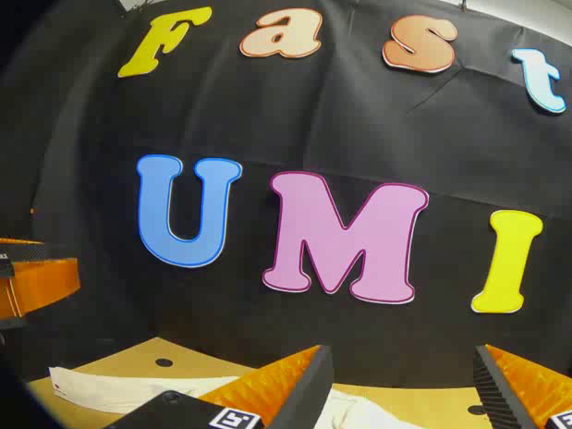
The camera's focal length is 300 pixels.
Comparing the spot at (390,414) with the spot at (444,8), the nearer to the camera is the spot at (390,414).
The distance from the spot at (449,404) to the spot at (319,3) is 1.409 m.
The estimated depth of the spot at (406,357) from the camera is 0.638 m.
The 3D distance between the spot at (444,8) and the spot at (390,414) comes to 1.339 m.
